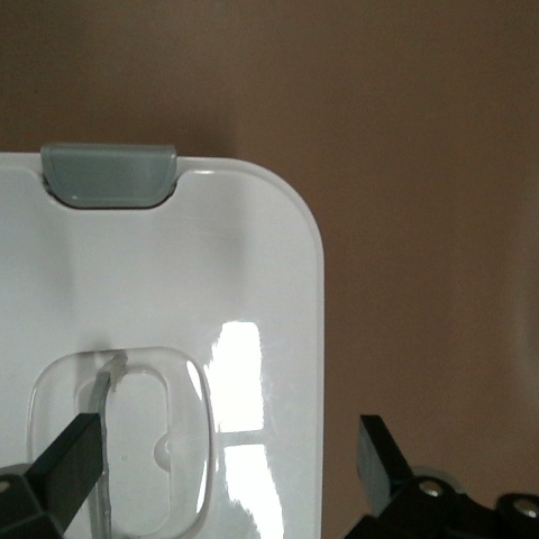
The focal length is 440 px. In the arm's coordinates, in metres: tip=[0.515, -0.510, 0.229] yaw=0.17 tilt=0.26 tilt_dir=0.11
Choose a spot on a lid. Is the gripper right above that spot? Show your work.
Lid: pixel (25, 291)
Spot straight below the gripper: (200, 370)
Error right in the image ≈ -0.087 m
Error up in the image ≈ 0.049 m
Image right, in the arm's axes = (cos(yaw), sin(yaw)) = (cos(0.17), sin(0.17)) = (0.986, 0.169)
Image up, in the arm's axes = (-sin(yaw), cos(yaw)) = (-0.169, 0.986)
Move = error right · image right + error up · image up = -0.087 · (0.986, 0.169) + 0.049 · (-0.169, 0.986) = (-0.094, 0.034) m
New position = tip + move = (0.515, -0.510) + (-0.094, 0.034) = (0.421, -0.476) m
Length of the move = √((-0.094)² + 0.034²) = 0.100 m
Lined up (within 0.02 m)? 0.100 ≥ 0.02, so no
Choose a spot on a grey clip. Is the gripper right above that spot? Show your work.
Grey clip: pixel (90, 176)
Spot straight below the gripper: (200, 370)
Error right in the image ≈ -0.051 m
Error up in the image ≈ 0.106 m
Image right, in the arm's axes = (cos(yaw), sin(yaw)) = (cos(0.17), sin(0.17)) = (0.986, 0.169)
Image up, in the arm's axes = (-sin(yaw), cos(yaw)) = (-0.169, 0.986)
Move = error right · image right + error up · image up = -0.051 · (0.986, 0.169) + 0.106 · (-0.169, 0.986) = (-0.068, 0.096) m
New position = tip + move = (0.515, -0.510) + (-0.068, 0.096) = (0.447, -0.414) m
Length of the move = √((-0.068)² + 0.096²) = 0.118 m
Lined up (within 0.02 m)? 0.118 ≥ 0.02, so no
